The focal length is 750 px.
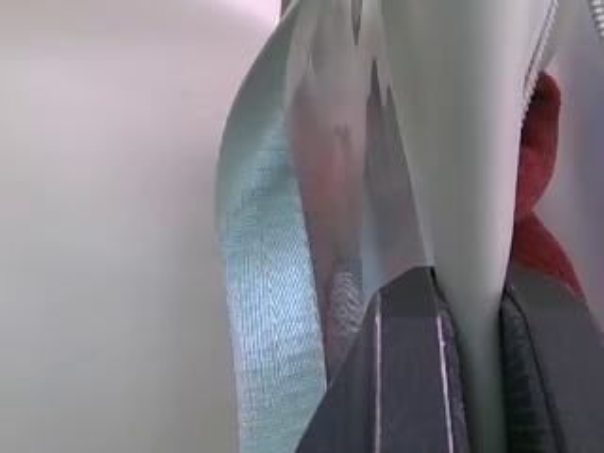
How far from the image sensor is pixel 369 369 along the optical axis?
0.07 metres

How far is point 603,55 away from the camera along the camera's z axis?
0.334ft

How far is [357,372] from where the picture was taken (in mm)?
67

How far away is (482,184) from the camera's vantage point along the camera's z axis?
8.0 centimetres

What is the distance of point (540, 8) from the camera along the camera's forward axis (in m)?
0.10
